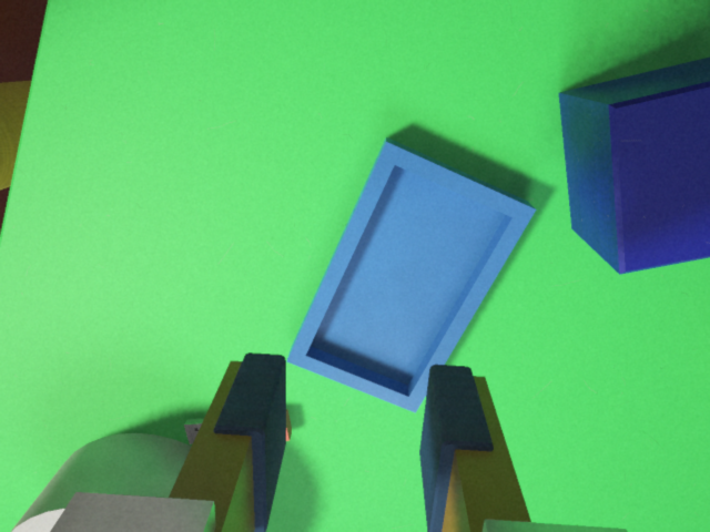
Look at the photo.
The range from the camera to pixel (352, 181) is 8.6 inches.
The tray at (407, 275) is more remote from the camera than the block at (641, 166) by 2.7 inches.
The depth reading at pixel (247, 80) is 8.1 inches.
